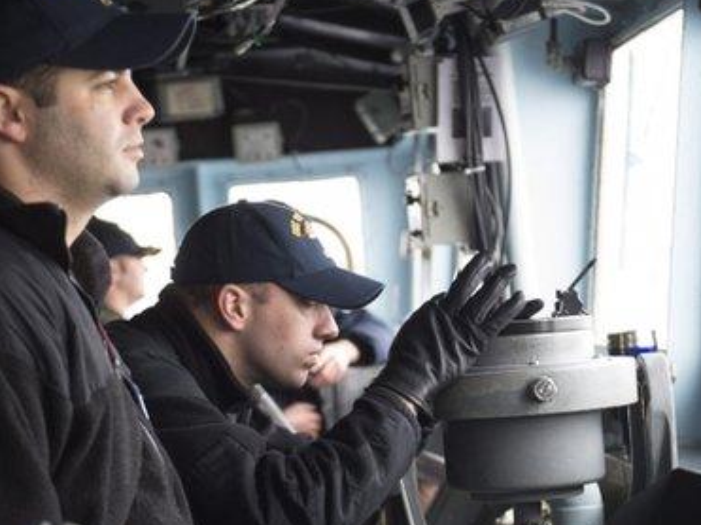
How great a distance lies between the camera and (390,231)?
22.2ft

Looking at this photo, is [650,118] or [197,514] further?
[650,118]

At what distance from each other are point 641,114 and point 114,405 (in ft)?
10.4

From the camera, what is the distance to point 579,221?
15.3 feet

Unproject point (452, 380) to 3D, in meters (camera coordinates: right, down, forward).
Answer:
(0.17, 0.19, 1.91)

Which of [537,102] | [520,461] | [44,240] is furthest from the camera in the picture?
[537,102]

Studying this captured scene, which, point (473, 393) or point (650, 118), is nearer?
point (473, 393)

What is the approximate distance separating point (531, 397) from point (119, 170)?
725mm

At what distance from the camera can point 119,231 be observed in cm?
421

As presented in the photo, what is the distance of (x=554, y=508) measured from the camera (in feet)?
7.25

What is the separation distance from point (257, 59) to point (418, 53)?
1.76 m

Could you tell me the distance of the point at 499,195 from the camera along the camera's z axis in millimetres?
4135

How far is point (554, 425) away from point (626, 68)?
2.73 meters

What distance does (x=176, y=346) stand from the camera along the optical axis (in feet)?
7.25

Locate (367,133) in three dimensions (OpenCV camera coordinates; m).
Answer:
(0.10, -0.74, 6.70)

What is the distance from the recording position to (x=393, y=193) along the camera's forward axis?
266 inches

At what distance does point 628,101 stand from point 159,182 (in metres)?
3.23

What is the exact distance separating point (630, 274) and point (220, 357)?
8.03 feet

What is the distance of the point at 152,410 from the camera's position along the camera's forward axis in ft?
6.26

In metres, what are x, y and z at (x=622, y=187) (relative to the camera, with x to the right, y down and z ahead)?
(1.03, -0.28, 4.39)

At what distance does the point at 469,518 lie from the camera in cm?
304

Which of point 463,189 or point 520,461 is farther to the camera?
point 463,189

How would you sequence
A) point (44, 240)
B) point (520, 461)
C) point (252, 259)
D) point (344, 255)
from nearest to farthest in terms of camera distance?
1. point (44, 240)
2. point (520, 461)
3. point (252, 259)
4. point (344, 255)
